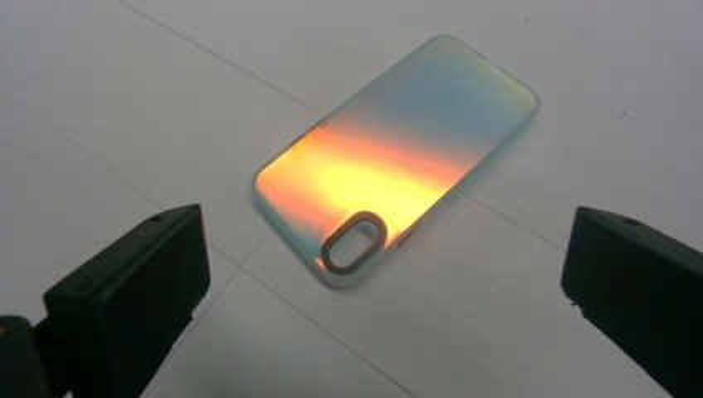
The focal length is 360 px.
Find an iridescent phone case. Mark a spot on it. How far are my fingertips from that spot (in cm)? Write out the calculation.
Where the fingertips would meet: at (379, 219), depth ~ 11.2 cm
Iridescent phone case: at (390, 163), depth ~ 19.1 cm
Forward = object depth - fingertip depth = 19.1 - 11.2 = 7.9 cm
Right of the fingertips ~ 1.2 cm
Down from the fingertips ~ -2.5 cm
Straight-line distance = sqrt(forward**2 + right**2 + down**2) = sqrt(7.9**2 + 1.2**2 + (-2.5)**2) = 8.4 cm
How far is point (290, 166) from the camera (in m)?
0.192
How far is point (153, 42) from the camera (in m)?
0.231
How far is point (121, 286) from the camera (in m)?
0.060
